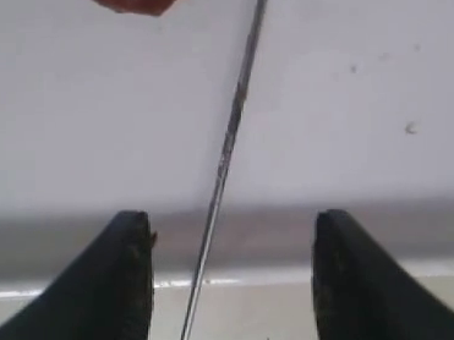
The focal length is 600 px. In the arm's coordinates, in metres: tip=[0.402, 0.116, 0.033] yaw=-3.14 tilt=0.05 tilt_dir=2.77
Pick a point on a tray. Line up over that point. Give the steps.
Tray: pixel (436, 93)
Spot straight below the gripper: (226, 155)
Error right in the picture ~ 0.054 m
Error up in the picture ~ 0.017 m
Picture right, in the arm's axes = (cos(yaw), sin(yaw)) = (cos(-3.14), sin(-3.14)) = (-1.000, -0.002)
Picture up, in the arm's axes = (-sin(yaw), cos(yaw)) = (0.002, -1.000)
Move = error right * picture right + error up * picture up = 0.054 * (-1.000, -0.002) + 0.017 * (0.002, -1.000) = (-0.054, -0.017) m
New position = tip + move = (0.402, 0.116) + (-0.054, -0.017) = (0.348, 0.099) m
Length of the move = sqrt((-0.054)**2 + (-0.017)**2) = 0.057 m
Lined up to begin with (within 0.02 m)? 0.057 >= 0.02, so no
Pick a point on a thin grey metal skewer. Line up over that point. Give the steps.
Thin grey metal skewer: pixel (219, 181)
Spot straight below the gripper: (226, 155)
Error right in the picture ~ -0.002 m
Error up in the picture ~ -0.008 m
Picture right, in the arm's axes = (cos(yaw), sin(yaw)) = (cos(-3.14), sin(-3.14)) = (-1.000, -0.002)
Picture up, in the arm's axes = (-sin(yaw), cos(yaw)) = (0.002, -1.000)
Move = error right * picture right + error up * picture up = -0.002 * (-1.000, -0.002) + (-0.008) * (0.002, -1.000) = (0.002, 0.008) m
New position = tip + move = (0.402, 0.116) + (0.002, 0.008) = (0.404, 0.124) m
Length of the move = sqrt(0.002**2 + 0.008**2) = 0.008 m
Lined up to begin with (within 0.02 m)? 0.008 < 0.02, so yes
